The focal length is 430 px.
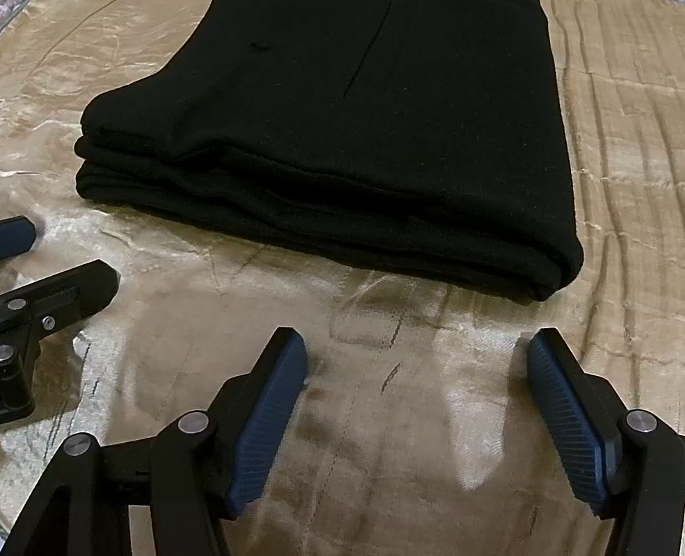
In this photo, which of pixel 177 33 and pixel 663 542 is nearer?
pixel 663 542

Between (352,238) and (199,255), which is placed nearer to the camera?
(352,238)

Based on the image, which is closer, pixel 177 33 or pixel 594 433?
pixel 594 433

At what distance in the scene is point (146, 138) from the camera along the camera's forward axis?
142 mm

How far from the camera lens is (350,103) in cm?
14.8

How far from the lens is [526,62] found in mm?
144

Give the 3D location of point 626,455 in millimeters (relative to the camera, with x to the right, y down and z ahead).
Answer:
(51, 36, 62)

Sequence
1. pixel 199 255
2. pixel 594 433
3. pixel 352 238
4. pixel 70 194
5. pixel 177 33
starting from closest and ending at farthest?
1. pixel 594 433
2. pixel 352 238
3. pixel 199 255
4. pixel 70 194
5. pixel 177 33

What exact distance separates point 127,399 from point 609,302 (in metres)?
0.157

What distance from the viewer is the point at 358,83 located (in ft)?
0.508

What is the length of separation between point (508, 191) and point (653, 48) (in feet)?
0.653

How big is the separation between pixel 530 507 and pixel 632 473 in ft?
0.127

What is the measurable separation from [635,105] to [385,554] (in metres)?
0.217

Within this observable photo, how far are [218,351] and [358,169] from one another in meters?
0.069

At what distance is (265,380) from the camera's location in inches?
3.74

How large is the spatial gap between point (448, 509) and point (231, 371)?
72 mm

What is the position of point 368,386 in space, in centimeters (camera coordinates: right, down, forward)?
(0.7, 3.0, 11.5)

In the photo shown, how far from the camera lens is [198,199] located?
0.483 feet

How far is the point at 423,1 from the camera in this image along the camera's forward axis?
0.187 metres

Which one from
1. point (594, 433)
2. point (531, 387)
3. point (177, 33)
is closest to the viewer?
point (594, 433)

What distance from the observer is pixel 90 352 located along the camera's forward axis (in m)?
0.133

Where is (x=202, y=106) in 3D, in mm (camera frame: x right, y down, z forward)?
(-57, -64, 151)

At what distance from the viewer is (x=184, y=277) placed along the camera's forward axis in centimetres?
14.6
